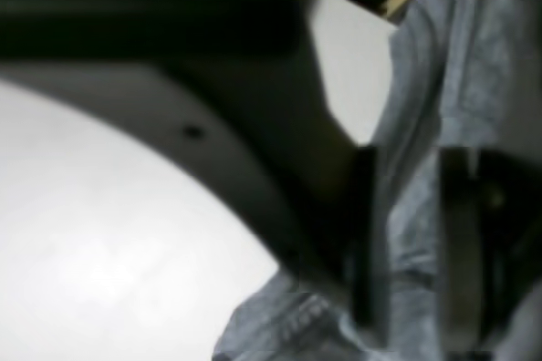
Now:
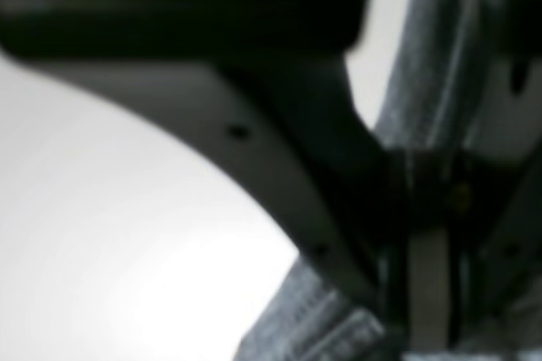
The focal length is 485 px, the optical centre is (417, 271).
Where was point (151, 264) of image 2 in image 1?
out of view
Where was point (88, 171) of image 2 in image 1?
[8, 317]
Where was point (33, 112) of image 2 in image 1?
out of view
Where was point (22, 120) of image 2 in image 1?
out of view
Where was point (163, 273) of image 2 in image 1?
out of view
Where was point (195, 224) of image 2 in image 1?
out of view
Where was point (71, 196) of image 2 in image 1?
out of view
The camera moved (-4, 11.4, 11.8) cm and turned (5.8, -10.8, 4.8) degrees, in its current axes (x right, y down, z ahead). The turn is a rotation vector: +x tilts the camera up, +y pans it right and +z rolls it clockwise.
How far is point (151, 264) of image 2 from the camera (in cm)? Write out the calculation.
Match in image 1: out of view, so can't triangulate
Depth ≈ 18.8 cm
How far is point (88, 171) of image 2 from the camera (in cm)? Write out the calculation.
Match in image 1: (8, 317)
Lens distortion: too large to triangulate
Depth ≈ 19.8 cm
